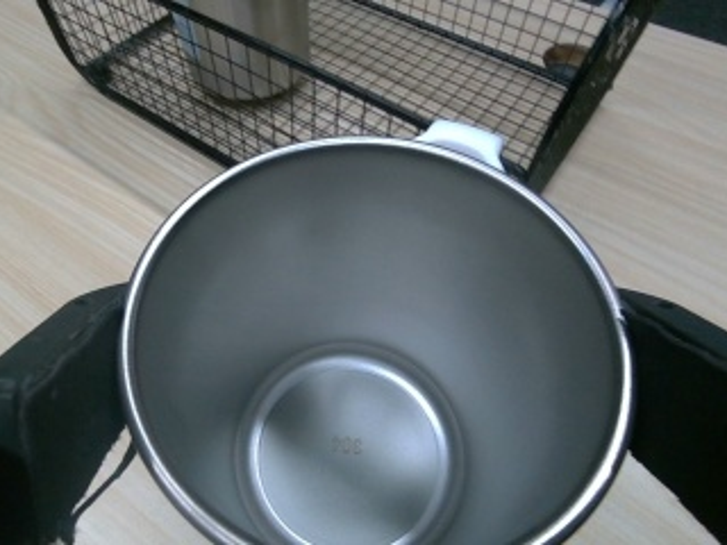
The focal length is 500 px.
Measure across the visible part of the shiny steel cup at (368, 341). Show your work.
Real span ≈ 8.2 cm
Endpoints: (123, 341), (623, 341)
Span in the image = 623 − 123 = 500 px
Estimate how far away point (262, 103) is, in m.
0.349
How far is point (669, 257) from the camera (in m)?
0.278
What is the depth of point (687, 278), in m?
0.271
